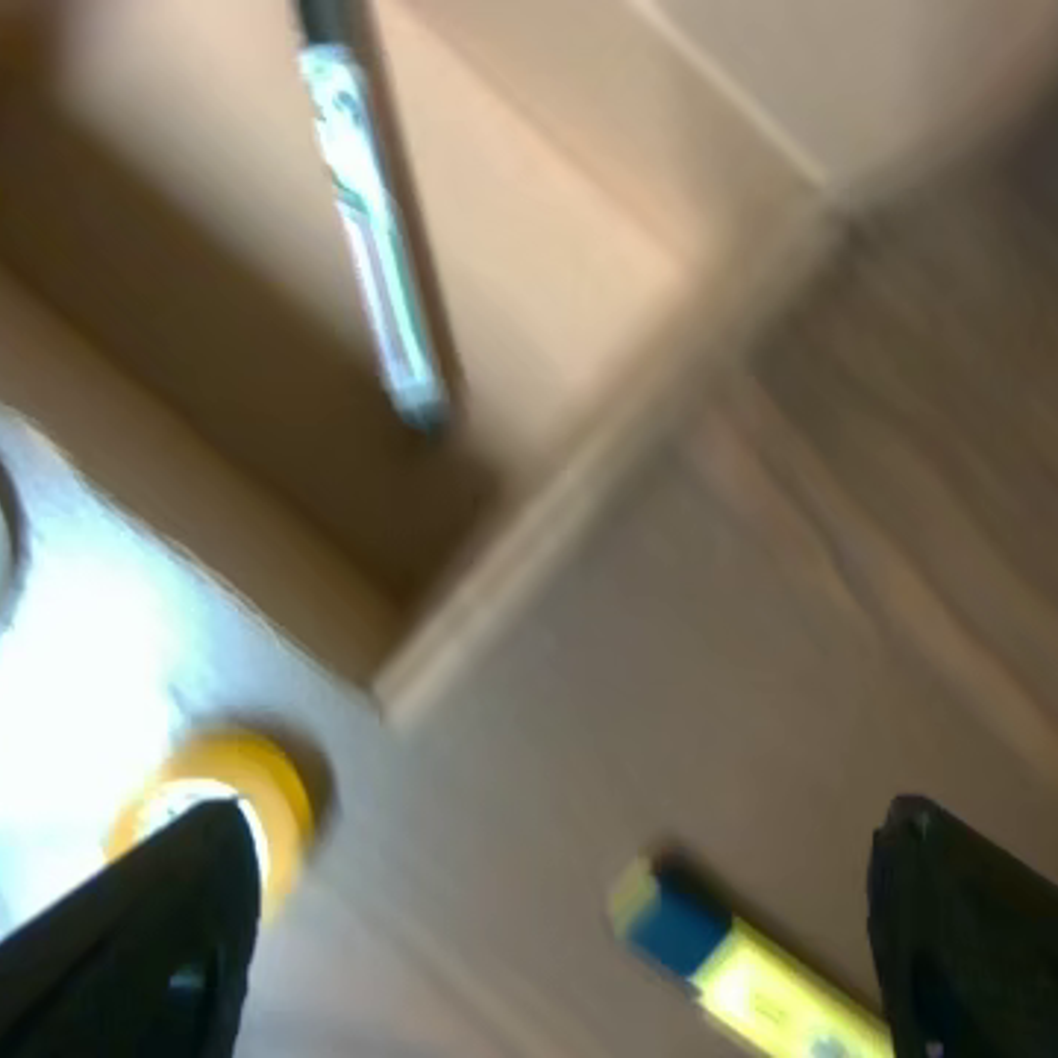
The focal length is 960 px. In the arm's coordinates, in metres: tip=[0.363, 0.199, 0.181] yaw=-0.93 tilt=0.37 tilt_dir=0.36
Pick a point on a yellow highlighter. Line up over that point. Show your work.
Yellow highlighter: pixel (786, 1012)
Spot straight below the gripper: (494, 593)
Offset right in the image ≈ 0.088 m
Offset up in the image ≈ -0.131 m
Image right, in the arm's axes = (cos(yaw), sin(yaw)) = (cos(-0.93), sin(-0.93)) = (0.598, -0.802)
Image up, in the arm's axes = (-sin(yaw), cos(yaw)) = (0.802, 0.598)
Move = offset right · image right + offset up · image up = 0.088 · (0.598, -0.802) + (-0.131) · (0.802, 0.598) = (-0.052, -0.149) m
Goal = tip + move = (0.363, 0.199) + (-0.052, -0.149) = (0.311, 0.050) m
Distance to move = √((-0.052)² + (-0.149)²) = 0.158 m
Already lined up (within 0.02 m)? 0.158 ≥ 0.02, so no
